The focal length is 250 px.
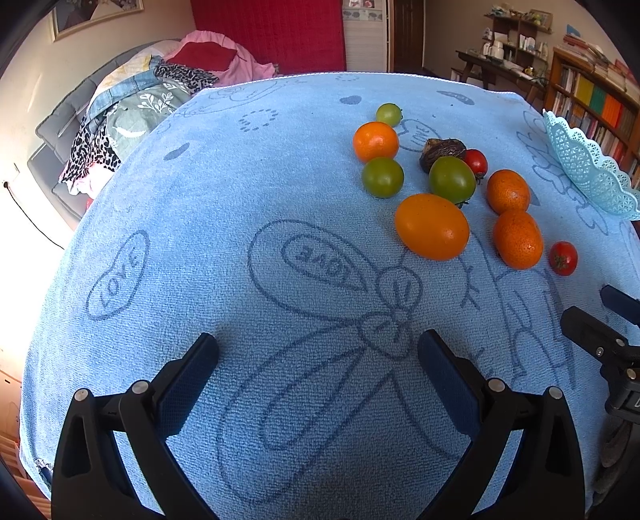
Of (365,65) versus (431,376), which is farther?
(365,65)

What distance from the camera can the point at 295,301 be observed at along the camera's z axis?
12.5cm

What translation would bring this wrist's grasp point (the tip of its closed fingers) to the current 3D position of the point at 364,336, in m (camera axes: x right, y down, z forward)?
(0.023, 0.000, -0.017)

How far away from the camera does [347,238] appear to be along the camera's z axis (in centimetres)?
14.7

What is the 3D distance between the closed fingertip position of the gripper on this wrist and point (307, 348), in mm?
21

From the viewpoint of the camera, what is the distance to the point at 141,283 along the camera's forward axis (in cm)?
13.4

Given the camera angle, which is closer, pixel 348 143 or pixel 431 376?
pixel 431 376

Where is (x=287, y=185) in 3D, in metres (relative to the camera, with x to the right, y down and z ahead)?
(-0.022, -0.058, 0.176)

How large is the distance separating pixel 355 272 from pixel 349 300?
0.017 m

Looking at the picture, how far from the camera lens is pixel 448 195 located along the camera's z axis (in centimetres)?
14.4

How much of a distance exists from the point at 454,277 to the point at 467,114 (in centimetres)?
29.4

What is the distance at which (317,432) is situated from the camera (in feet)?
0.287

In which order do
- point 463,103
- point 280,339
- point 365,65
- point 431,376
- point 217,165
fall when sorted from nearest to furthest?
point 431,376, point 280,339, point 217,165, point 463,103, point 365,65

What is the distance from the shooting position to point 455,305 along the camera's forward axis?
0.386ft

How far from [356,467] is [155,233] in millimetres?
197

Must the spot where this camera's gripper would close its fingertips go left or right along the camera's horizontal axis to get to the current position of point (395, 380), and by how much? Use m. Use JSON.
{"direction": "right", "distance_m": 0.036}

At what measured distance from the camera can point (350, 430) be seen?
0.087m

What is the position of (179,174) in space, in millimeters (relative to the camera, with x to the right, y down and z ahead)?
(-134, -87, 201)

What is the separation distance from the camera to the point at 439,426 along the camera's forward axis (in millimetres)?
84

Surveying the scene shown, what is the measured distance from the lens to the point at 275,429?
8.8 cm

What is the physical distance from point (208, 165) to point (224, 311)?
0.508ft

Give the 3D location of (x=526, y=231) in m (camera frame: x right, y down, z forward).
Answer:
(0.122, -0.019, 0.104)

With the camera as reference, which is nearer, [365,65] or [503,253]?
[503,253]

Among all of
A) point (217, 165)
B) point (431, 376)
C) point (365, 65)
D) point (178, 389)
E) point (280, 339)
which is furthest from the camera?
point (365, 65)

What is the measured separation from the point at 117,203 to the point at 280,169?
0.604 ft

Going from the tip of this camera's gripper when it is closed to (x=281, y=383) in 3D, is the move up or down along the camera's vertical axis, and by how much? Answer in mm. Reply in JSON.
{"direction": "down", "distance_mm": 19}

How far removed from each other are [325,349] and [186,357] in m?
0.062
